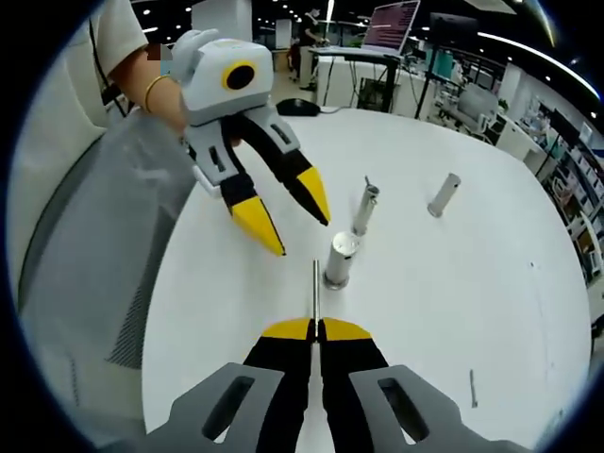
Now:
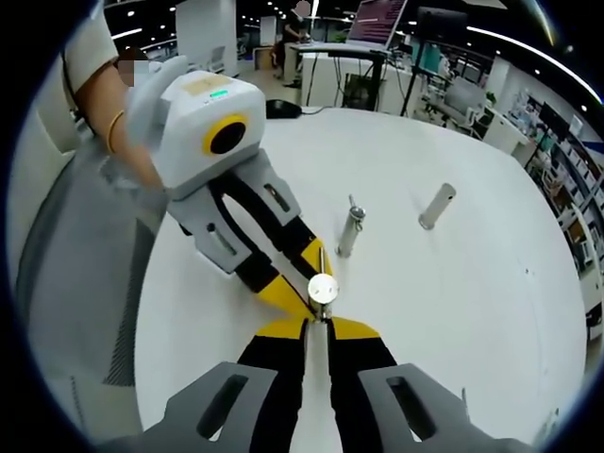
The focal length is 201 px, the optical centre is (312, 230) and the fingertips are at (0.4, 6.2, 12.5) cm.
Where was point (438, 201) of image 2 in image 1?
[445, 189]
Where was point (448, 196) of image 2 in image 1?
[454, 184]
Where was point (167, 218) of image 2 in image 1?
[189, 200]
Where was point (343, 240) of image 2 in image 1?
[359, 218]
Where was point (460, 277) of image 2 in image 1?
[467, 262]
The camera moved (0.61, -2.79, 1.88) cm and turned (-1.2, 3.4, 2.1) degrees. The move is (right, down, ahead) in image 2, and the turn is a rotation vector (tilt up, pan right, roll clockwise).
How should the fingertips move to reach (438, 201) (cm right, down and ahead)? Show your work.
Same point in image 1: (445, 189)
Lens distortion: too large to triangulate
Depth ~ 19.9 cm
Right of the camera ~ 14.7 cm
Down from the camera ~ -3.4 cm
Offset = (right, down, depth) - fingertips = (14.7, -3.4, 19.9) - (0.4, 6.2, 12.5) = (14.3, -9.6, 7.4) cm
Is that point where the fingertips would close? no
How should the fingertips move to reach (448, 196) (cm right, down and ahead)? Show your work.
Same point in image 1: (454, 184)
Lens distortion: too large to triangulate
Depth ~ 18.4 cm
Right of the camera ~ 15.3 cm
Down from the camera ~ -3.8 cm
Offset = (right, down, depth) - fingertips = (15.3, -3.8, 18.4) - (0.4, 6.2, 12.5) = (14.9, -10.0, 5.9) cm
Is that point where the fingertips would close? no
